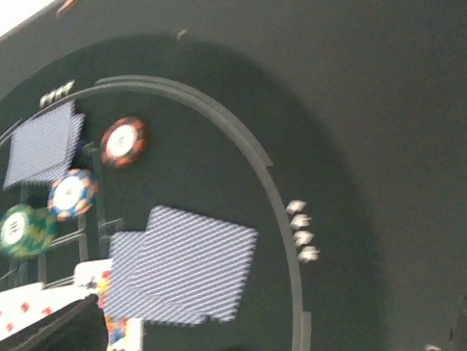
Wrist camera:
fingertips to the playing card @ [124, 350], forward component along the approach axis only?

114 mm

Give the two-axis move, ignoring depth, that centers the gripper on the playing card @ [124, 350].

106 mm left and 146 mm down

